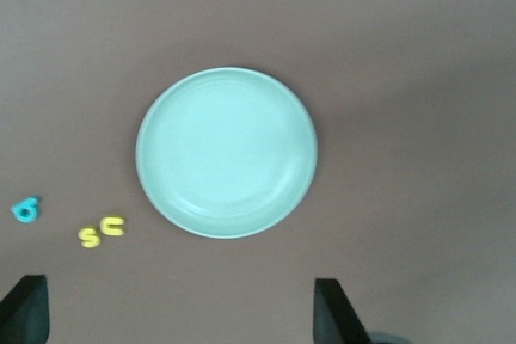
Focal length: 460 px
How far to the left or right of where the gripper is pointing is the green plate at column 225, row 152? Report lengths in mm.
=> Probably 25 mm right.
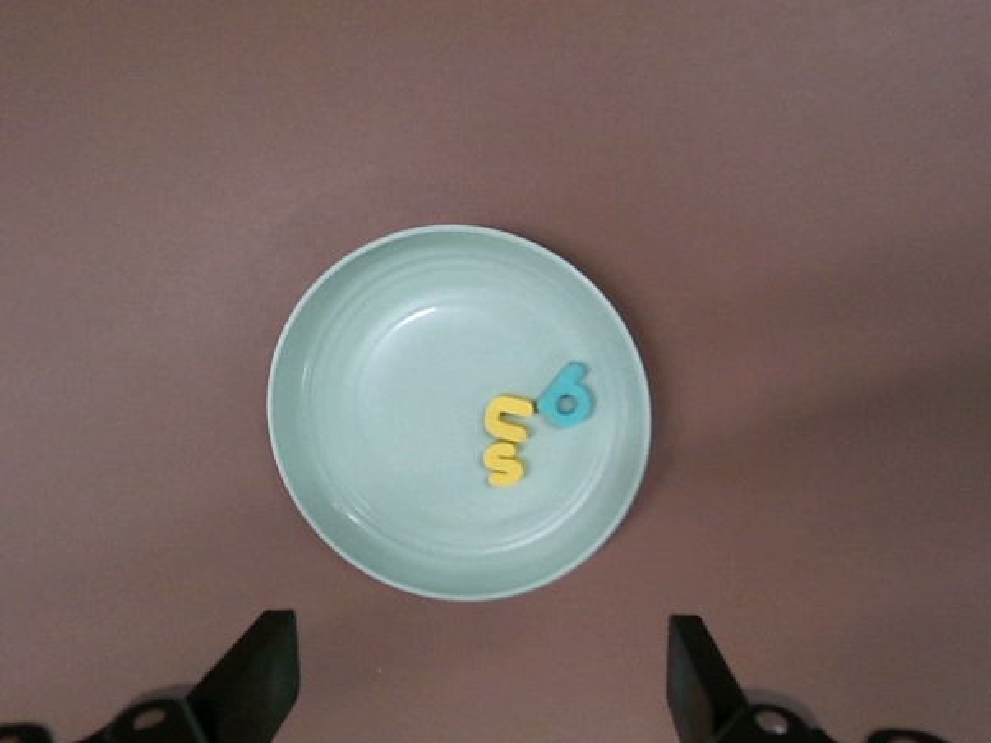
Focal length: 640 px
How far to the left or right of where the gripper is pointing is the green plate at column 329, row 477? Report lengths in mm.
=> Probably 99 mm left.
